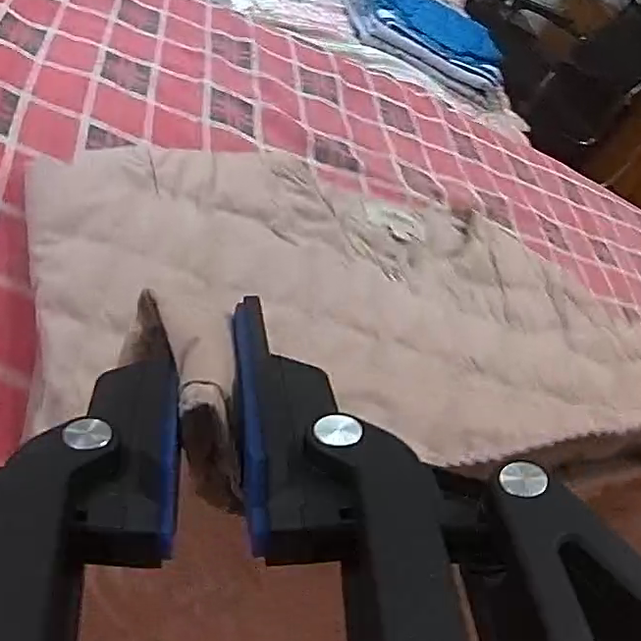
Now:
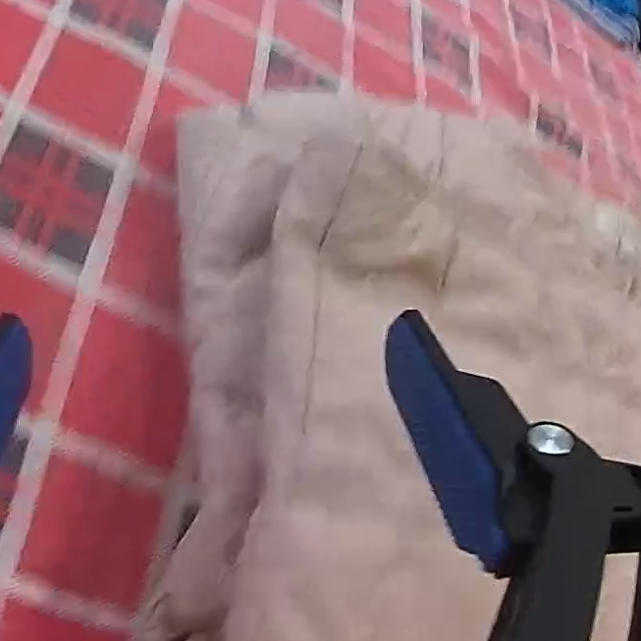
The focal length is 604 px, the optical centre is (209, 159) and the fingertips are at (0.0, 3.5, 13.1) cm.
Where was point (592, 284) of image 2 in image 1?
[363, 260]
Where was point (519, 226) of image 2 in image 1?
[280, 221]
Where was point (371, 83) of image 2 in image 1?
[166, 140]
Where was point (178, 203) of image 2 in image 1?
[26, 221]
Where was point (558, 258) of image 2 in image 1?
[322, 242]
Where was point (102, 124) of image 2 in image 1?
out of view
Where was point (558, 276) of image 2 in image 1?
[324, 256]
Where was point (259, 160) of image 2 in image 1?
[73, 189]
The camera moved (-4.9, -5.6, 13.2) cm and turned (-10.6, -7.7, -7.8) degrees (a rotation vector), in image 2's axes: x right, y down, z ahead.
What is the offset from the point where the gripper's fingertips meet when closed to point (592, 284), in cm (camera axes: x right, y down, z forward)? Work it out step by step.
Same point in image 1: (363, 260)
Lens distortion: too large to triangulate
Estimated depth ≈ 27.7 cm
Right of the camera ≈ 21.0 cm
Down from the camera ≈ 6.8 cm
From the fingertips = (right, down, depth) - fingertips = (21.0, 6.8, 27.7) - (0.0, 3.5, 13.1) = (21.0, 3.3, 14.6) cm
Would closing now pinch that exact spot? no
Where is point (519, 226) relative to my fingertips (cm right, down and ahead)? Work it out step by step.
Same point in image 1: (280, 221)
Lens distortion: too large to triangulate
Estimated depth ≈ 27.5 cm
Right of the camera ≈ 15.7 cm
Down from the camera ≈ 3.4 cm
From the fingertips = (right, down, depth) - fingertips = (15.7, 3.4, 27.5) - (0.0, 3.5, 13.1) = (15.7, -0.1, 14.4) cm
Would closing now pinch that exact spot? no
